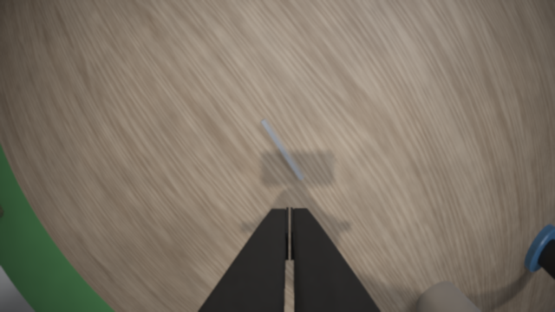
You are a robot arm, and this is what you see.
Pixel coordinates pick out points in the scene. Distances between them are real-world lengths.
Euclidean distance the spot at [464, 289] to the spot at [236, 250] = 33.9 cm.
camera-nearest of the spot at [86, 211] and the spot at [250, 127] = The spot at [250, 127].
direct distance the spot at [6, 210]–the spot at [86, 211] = 250.8 cm.
